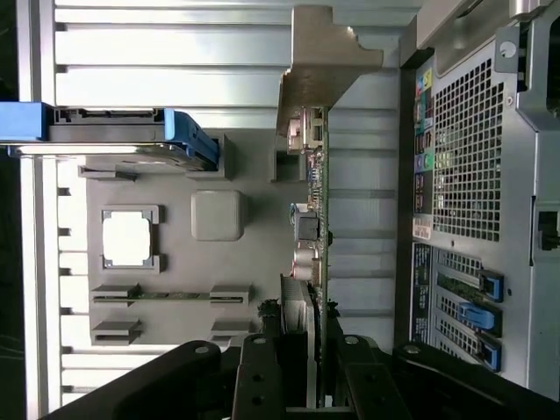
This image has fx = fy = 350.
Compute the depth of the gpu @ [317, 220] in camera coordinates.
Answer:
Maybe 5.2 in.
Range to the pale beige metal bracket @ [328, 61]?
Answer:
3.6 in, roughly.
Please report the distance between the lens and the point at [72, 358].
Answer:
Depth: 13.6 in.
